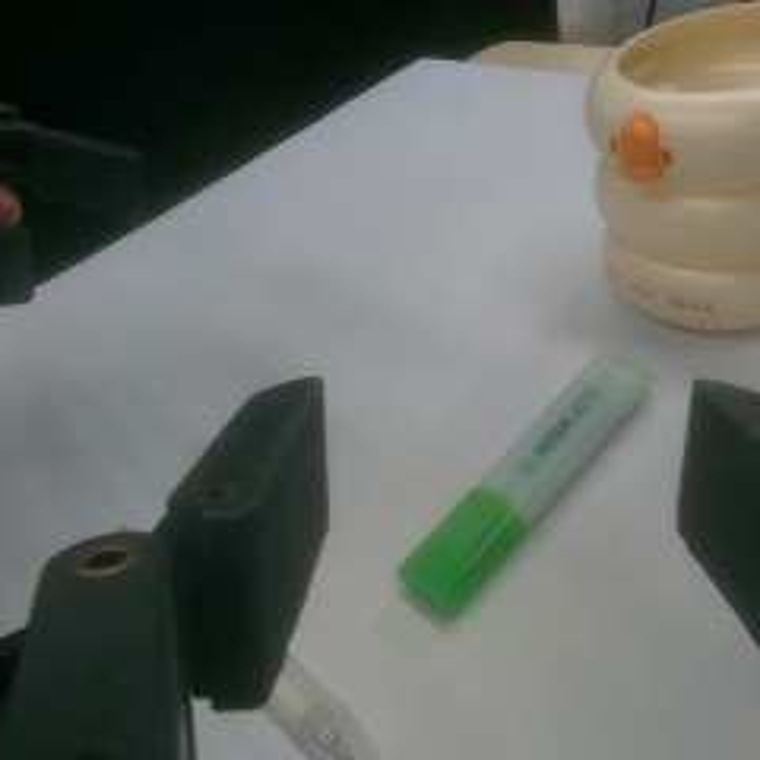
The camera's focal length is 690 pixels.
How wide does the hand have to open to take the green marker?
23 mm.
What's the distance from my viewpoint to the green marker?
219 mm.
